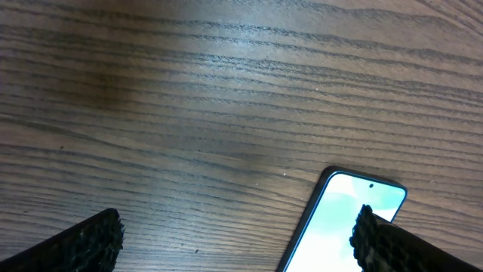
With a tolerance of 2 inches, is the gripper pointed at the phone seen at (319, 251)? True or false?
False
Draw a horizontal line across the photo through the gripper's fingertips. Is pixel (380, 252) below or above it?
Pixel (380, 252) appears below the gripper's fingertips in the photo.
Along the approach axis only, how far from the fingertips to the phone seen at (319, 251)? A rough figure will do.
The along-axis distance from the fingertips to the phone seen at (319, 251) works out to 6 centimetres.
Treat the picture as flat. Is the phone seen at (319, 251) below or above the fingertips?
In the picture, the phone seen at (319, 251) is below the fingertips.
